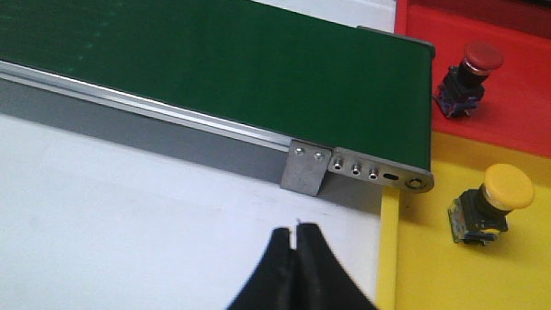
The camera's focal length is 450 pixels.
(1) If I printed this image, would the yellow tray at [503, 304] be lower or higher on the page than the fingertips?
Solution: In the image, the yellow tray at [503, 304] appears lower than the fingertips.
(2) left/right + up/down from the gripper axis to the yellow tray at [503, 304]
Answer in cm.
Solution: Aligning the claw with the yellow tray at [503, 304] in the gripper's own frame takes 16 cm right and 18 cm down.
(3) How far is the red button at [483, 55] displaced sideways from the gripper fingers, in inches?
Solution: For the red button at [483, 55]: 7 in right.
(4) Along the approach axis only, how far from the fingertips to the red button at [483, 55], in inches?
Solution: 13 in forward.
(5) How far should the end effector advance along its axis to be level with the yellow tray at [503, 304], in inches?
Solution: 7 in along the approach axis.
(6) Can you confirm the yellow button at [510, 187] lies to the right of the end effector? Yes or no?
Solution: Yes.
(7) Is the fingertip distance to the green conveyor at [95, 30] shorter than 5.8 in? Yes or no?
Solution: No.
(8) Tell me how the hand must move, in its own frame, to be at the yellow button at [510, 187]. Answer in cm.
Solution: It's 16 cm right, 8 cm down and 20 cm forward in the gripper's frame.
